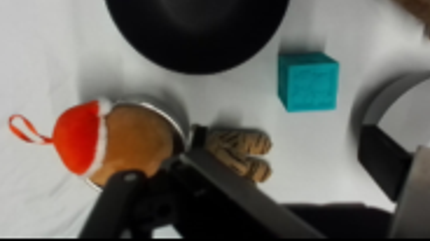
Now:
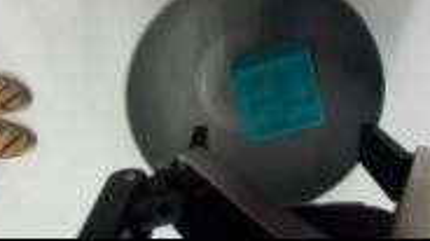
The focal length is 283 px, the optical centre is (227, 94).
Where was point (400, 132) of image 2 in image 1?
out of view
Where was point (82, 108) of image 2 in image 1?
[300, 145]
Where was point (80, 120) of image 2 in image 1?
[297, 152]
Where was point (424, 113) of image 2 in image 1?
out of view
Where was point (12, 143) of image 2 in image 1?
[266, 172]
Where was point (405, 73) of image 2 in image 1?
out of view
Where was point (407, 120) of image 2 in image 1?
out of view
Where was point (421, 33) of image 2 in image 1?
out of view
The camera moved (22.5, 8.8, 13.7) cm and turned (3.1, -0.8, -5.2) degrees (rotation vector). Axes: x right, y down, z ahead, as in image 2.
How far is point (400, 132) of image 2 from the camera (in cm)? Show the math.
Same point in image 1: out of view, so can't triangulate
Depth ≈ 25.6 cm
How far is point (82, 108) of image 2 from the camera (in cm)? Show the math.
Same point in image 1: (300, 145)
Lens distortion: small
Corrected for the turn = (300, 145) rotated by (-3.1, 0.8, 5.2) degrees = (299, 168)
Parallax in x = 299 − 82 = 217 px
Pixels from centre = 299 − 227 = 72 px
Depth = (focal length × move right − pixels from centre × move ahead) / parallax = (283 × 22.5 − 72 × 13.7) / 217 = (6367.5 − 986.4) / 217 = 5381.1 / 217 = 24.8 cm
